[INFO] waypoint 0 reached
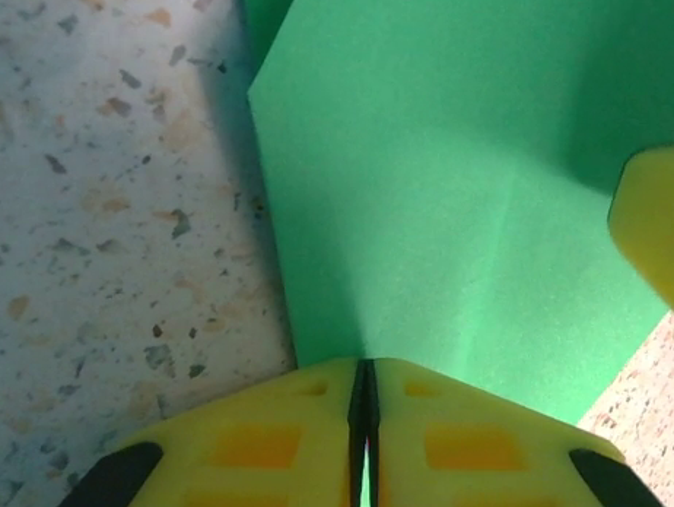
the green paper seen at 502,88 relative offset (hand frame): Right by 2.2 centimetres, up by 4.4 centimetres, forward by 2.1 centimetres.
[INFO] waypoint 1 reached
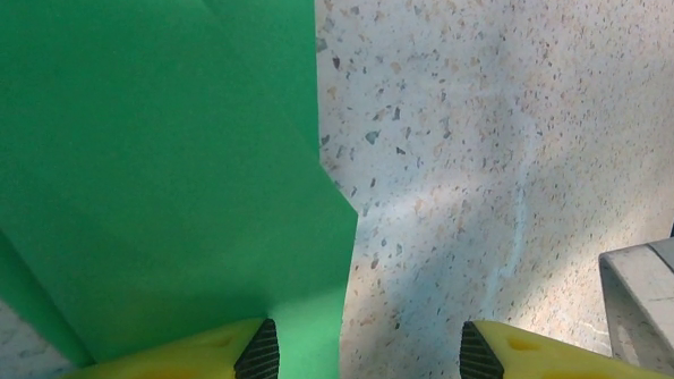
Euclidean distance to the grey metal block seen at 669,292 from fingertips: 5.8 centimetres.
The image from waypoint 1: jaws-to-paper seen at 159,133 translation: Left by 3.1 centimetres, up by 4.9 centimetres, back by 0.7 centimetres.
